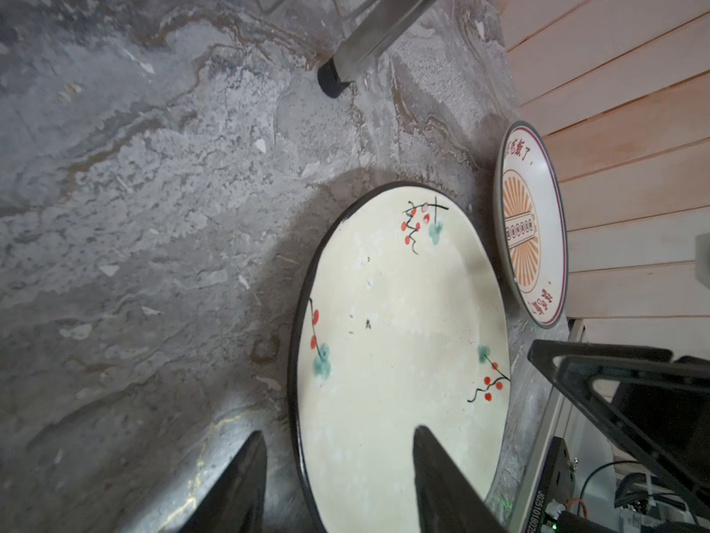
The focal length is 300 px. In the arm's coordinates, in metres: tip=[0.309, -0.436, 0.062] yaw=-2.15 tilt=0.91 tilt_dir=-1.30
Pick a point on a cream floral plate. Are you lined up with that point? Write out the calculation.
Cream floral plate: pixel (400, 347)
Where the gripper would land if lowered straight down: (300, 423)
Gap right in the picture ≈ 0.076 m
Gap up in the picture ≈ 0.022 m
Picture right, in the arm's axes = (cos(yaw), sin(yaw)) = (cos(-2.15), sin(-2.15)) = (-0.547, -0.837)
Picture up, in the arm's axes = (-sin(yaw), cos(yaw)) = (0.837, -0.547)
Move = gap right * picture right + gap up * picture up = 0.076 * (-0.547, -0.837) + 0.022 * (0.837, -0.547) = (-0.023, -0.076) m
Target = tip + move = (0.309, -0.436) + (-0.023, -0.076) = (0.286, -0.512) m
Distance to move = sqrt((-0.023)^2 + (-0.076)^2) = 0.079 m
Lined up (within 0.02 m)? 0.079 >= 0.02, so no
